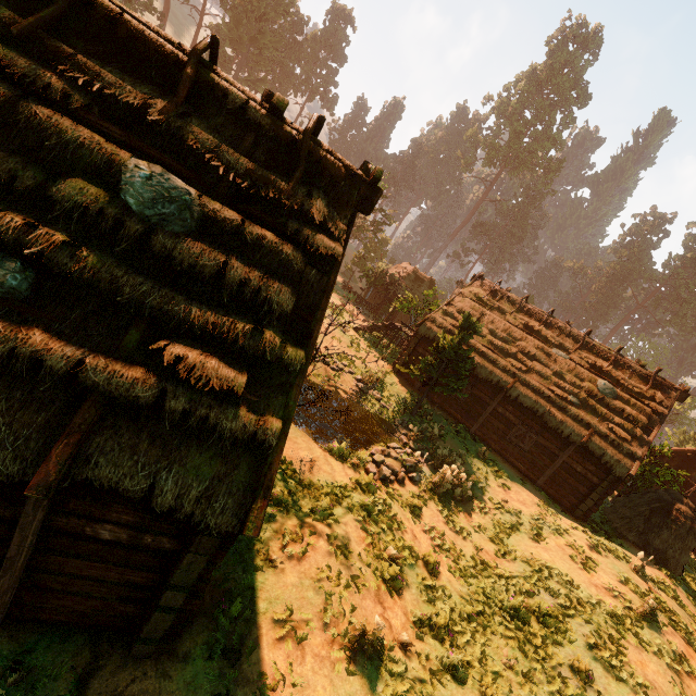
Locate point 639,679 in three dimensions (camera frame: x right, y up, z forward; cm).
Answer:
(672, -762, 801)

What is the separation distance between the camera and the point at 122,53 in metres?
5.16

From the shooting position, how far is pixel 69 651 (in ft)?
15.9

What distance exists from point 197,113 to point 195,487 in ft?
18.2

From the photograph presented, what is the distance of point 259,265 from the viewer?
5.17 meters

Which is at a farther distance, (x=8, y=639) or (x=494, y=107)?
(x=494, y=107)

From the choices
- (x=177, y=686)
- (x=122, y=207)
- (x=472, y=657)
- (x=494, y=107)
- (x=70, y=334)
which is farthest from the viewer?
(x=494, y=107)

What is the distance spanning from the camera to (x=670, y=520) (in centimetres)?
1560

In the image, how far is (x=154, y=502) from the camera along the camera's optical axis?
3.96m

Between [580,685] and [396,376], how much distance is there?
15.5 meters

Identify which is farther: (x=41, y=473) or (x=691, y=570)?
(x=691, y=570)

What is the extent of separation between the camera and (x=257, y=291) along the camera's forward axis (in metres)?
5.13

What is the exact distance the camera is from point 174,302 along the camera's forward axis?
14.4 feet

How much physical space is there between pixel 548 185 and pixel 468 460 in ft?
216

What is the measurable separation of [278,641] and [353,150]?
263 feet

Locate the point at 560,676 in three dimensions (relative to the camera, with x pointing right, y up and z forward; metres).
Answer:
(4.70, -7.28, 7.70)

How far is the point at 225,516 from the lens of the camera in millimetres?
4207

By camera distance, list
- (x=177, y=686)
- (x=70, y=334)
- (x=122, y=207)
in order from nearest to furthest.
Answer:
(x=70, y=334) → (x=122, y=207) → (x=177, y=686)

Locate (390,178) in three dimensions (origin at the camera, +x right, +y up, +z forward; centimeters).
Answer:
(814, 3204, 6594)

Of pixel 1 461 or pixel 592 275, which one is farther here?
pixel 592 275

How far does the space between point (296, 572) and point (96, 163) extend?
8.05 metres

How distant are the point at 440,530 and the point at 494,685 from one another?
5094 millimetres

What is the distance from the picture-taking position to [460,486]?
14633 millimetres
